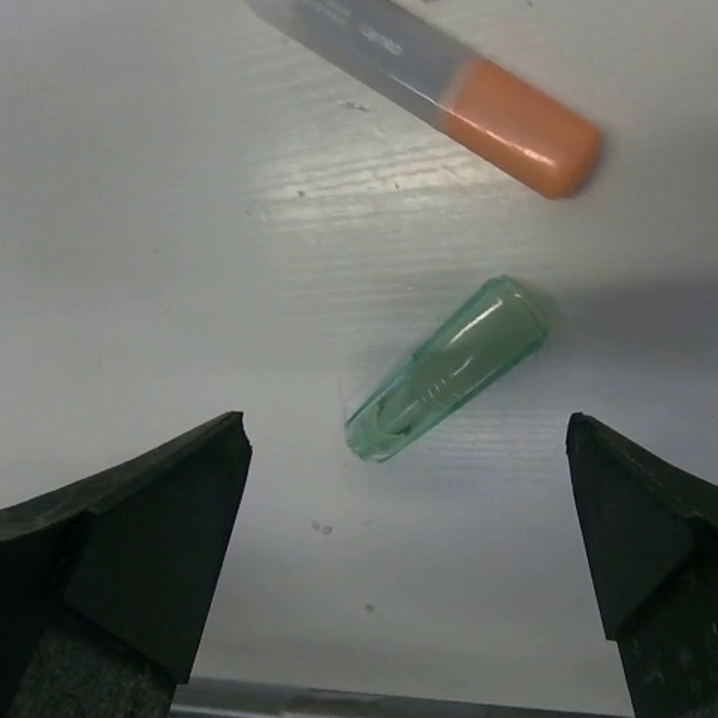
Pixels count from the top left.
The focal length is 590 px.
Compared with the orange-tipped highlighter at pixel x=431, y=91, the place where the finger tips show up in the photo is lower.
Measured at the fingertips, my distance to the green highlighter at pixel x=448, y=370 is 51 millimeters.
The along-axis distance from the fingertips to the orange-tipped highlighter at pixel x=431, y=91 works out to 87 millimeters.
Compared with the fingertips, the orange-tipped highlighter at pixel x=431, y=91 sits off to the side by 6 millimeters to the right.
